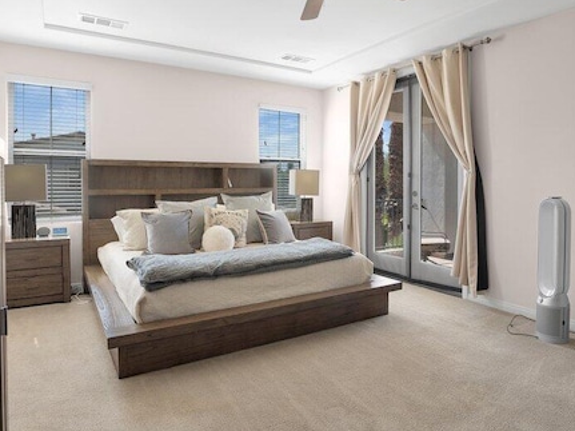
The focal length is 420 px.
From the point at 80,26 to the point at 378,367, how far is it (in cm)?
392

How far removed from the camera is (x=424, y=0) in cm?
332

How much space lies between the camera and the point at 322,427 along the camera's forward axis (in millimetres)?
2153

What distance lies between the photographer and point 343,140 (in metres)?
6.00

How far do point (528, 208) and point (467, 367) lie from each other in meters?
1.74

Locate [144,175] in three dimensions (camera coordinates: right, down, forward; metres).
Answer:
(-1.68, -0.48, 5.08)

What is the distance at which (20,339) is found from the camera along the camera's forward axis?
3349 mm

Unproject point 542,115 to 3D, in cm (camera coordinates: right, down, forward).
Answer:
(223, -88, 358)

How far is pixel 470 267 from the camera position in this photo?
4.11 meters

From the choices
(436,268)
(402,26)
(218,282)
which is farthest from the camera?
(436,268)

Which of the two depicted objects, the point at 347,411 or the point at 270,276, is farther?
the point at 270,276

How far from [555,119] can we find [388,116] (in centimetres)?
212

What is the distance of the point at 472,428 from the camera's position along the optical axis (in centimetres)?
211

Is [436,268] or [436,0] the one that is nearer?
[436,0]

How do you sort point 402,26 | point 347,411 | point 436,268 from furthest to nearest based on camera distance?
point 436,268
point 402,26
point 347,411

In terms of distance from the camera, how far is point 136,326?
8.94 ft

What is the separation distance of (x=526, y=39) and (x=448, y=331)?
266cm

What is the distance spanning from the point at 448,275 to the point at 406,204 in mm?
972

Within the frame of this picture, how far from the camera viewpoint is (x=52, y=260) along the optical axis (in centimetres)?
421

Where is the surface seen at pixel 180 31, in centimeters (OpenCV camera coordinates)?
(-103, -179, 408)

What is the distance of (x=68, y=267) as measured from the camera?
14.1 feet

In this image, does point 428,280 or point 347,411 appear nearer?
point 347,411

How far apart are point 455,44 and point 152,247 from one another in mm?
3597
